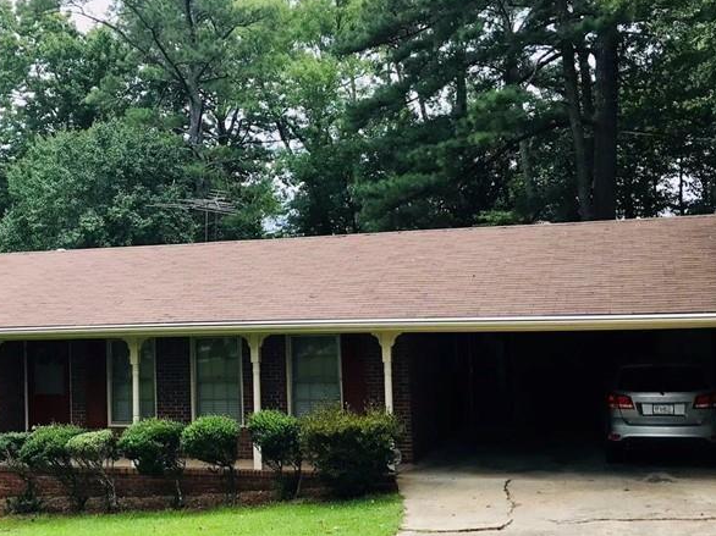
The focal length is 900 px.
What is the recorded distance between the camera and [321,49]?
118 ft

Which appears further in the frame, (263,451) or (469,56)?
(469,56)

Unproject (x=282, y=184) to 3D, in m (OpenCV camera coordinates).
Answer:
(-2.84, -3.11, 33.75)

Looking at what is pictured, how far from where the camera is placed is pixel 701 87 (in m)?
22.3

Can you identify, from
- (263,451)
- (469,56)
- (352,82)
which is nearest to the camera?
(263,451)

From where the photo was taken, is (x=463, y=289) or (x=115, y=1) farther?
(x=115, y=1)

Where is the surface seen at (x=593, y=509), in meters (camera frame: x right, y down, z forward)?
(2.66, 2.76, 10.49)

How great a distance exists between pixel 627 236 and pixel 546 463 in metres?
4.28

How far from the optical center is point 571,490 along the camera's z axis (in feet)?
38.2

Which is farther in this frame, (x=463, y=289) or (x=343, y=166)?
(x=343, y=166)

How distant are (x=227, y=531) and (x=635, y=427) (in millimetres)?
5822

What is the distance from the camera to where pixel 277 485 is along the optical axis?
12.4 meters

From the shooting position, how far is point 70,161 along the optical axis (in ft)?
96.9

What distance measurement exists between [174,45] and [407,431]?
25210 mm

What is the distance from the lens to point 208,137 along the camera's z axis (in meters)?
36.9

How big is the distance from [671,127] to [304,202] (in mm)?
12114

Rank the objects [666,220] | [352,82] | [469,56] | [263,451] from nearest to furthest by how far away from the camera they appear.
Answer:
[263,451]
[666,220]
[469,56]
[352,82]

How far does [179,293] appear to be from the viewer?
15.1 metres

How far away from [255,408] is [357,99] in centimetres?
2025

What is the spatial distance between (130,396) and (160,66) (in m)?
23.4

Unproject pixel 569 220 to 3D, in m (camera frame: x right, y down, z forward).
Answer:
(6.25, -1.41, 27.46)

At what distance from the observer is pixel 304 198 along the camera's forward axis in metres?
31.9

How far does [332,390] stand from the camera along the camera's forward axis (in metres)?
14.3
